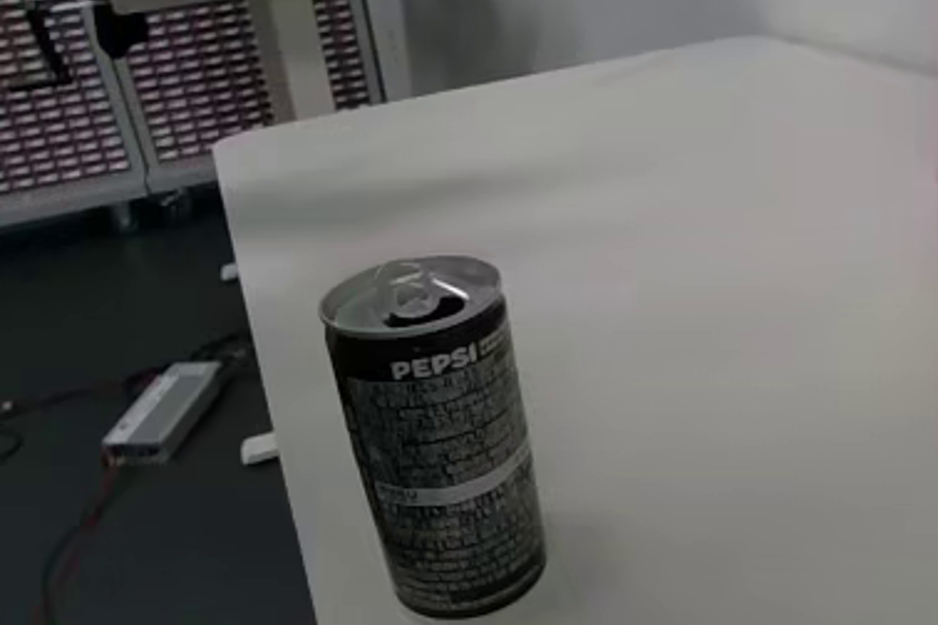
**Question:** Planning a pinch grasp on the dark can: how wide is it in centimeters?
**Answer:** 4.9

**Question:** Tell me the actual length of the dark can. Use centimeters.
**Answer:** 11.0

